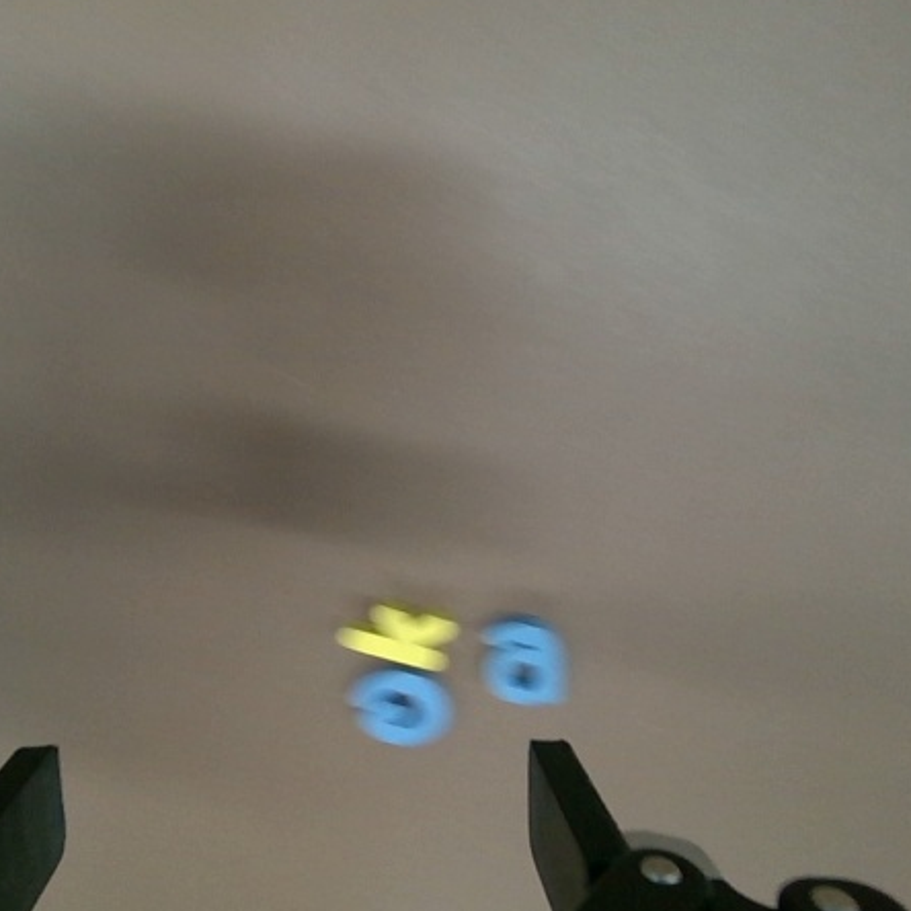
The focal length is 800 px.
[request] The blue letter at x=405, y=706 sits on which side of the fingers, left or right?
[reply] Right
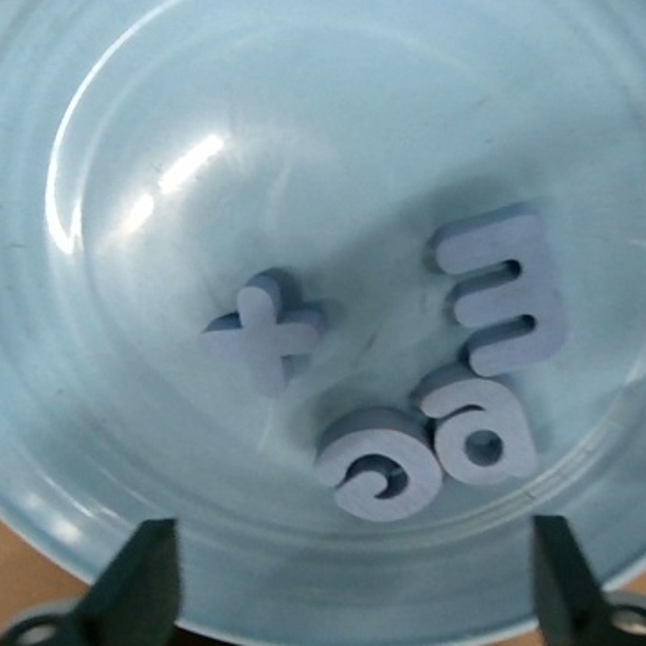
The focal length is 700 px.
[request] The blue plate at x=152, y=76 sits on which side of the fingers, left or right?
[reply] Left
